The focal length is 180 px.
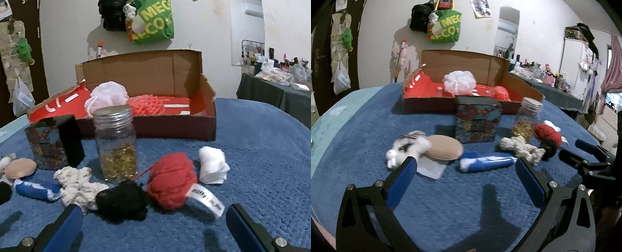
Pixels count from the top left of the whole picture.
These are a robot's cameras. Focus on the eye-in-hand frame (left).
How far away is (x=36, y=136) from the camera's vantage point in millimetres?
189

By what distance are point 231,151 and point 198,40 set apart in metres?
1.23

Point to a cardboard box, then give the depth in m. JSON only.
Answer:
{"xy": [150, 72], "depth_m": 0.478}

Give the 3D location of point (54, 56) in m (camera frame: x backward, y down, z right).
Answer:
(-1.413, -0.727, -0.977)

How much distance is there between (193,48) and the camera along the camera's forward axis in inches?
48.97

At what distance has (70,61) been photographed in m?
1.42

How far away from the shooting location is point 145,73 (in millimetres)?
482

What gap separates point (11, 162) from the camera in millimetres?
191

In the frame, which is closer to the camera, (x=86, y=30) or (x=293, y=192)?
(x=293, y=192)

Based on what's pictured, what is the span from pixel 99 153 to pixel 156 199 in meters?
0.08

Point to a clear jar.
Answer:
(118, 146)

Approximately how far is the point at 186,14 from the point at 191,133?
1.27 m

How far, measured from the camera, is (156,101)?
0.30 meters

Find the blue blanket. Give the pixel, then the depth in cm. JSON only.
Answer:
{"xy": [281, 163], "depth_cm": 18.8}

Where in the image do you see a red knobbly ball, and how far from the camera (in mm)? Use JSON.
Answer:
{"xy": [146, 106], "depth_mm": 285}

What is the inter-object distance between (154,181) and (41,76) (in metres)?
1.81

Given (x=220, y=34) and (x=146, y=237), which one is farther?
(x=220, y=34)

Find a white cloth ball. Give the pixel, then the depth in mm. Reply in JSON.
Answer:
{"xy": [213, 168], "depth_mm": 164}

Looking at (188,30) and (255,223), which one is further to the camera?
(188,30)

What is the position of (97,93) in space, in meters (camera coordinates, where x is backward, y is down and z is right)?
(-0.366, -0.074, -0.126)

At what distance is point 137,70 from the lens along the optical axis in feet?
1.58

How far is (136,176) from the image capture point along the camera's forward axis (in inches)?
7.42
